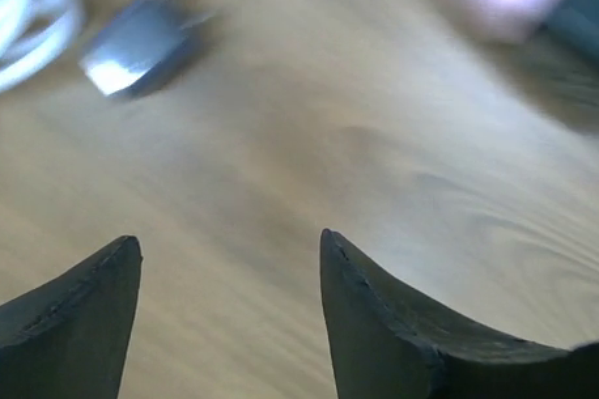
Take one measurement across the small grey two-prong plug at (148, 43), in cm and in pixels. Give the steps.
Physical size ≈ 3.1 cm
Opposite edges: (121, 12), (175, 73)
Size in the image = √((175 - 121)² + (73 - 12)²) = 81 px
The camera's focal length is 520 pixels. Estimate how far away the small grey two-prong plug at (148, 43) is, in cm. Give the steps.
Depth = focal length · physical size / size in the image = 520 · 3.1 / 81 = 19.9 cm
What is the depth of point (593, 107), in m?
0.205
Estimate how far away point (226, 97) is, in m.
0.223
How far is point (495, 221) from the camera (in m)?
0.221
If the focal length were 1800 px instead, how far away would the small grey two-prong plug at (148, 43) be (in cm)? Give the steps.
Depth = focal length · physical size / size in the image = 1800 · 3.1 / 81 = 68.9 cm
